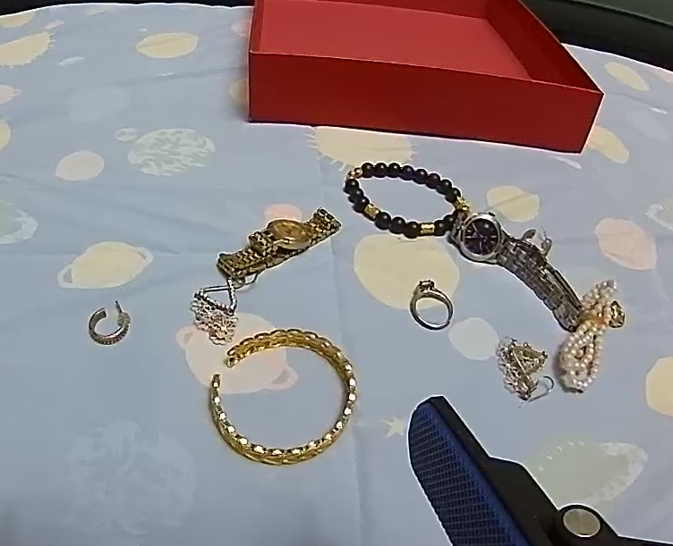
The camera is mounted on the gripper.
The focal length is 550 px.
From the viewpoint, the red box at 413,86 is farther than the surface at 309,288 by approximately 2.8 inches.
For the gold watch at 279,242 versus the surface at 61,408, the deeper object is the gold watch at 279,242.
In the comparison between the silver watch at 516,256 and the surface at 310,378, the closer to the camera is the surface at 310,378.
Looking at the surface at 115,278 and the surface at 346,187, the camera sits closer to the surface at 115,278.
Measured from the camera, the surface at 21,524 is 6.3 inches away.
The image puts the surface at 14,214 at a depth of 10.3 inches.
